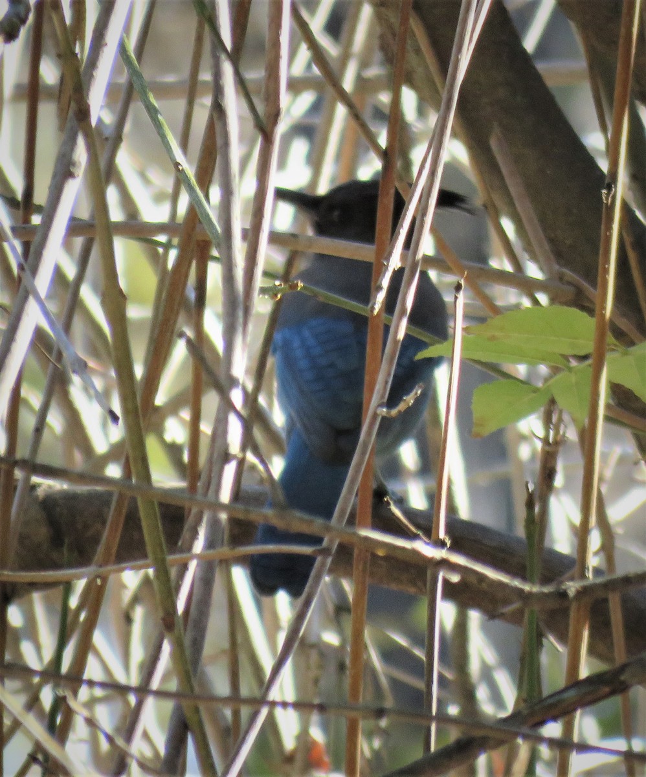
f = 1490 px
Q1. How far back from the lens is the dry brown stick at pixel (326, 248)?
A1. 953 millimetres.

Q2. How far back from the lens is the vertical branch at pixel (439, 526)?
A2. 805 millimetres.

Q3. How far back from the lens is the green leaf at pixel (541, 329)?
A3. 826 millimetres.

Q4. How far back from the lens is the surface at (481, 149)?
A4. 1172 millimetres.

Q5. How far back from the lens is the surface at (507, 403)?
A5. 842 millimetres.

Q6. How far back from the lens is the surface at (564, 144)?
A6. 1169 millimetres.

